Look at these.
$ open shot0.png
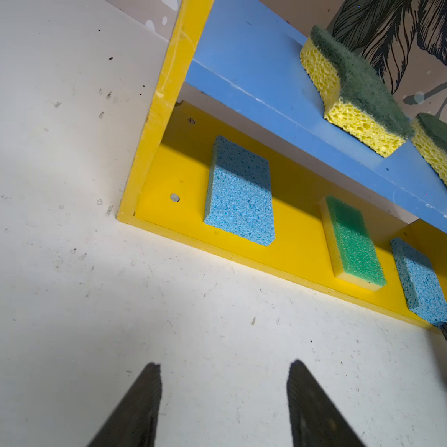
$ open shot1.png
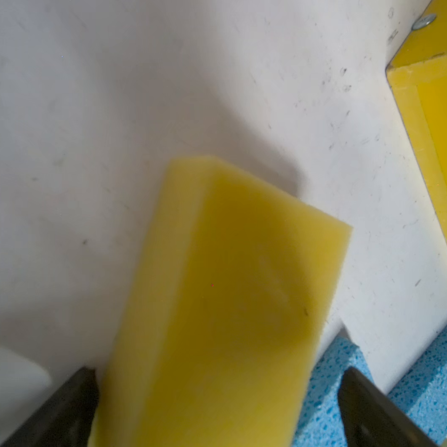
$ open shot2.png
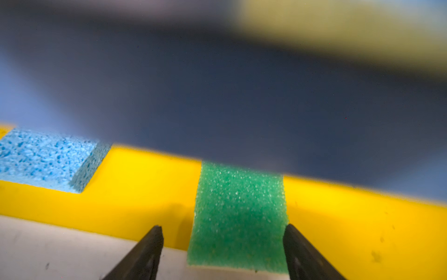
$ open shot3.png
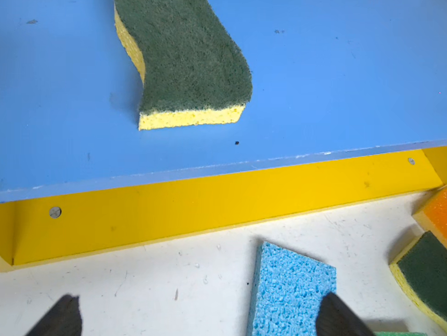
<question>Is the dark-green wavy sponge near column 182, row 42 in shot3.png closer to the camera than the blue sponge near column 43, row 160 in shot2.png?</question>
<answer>No.</answer>
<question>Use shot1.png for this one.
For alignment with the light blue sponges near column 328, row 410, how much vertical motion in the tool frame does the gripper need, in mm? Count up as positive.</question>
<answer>-65</answer>
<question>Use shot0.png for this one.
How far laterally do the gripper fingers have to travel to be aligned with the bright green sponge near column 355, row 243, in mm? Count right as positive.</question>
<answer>172</answer>
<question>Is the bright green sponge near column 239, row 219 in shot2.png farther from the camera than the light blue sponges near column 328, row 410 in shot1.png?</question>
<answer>No.</answer>
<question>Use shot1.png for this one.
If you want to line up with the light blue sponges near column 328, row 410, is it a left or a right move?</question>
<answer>right</answer>
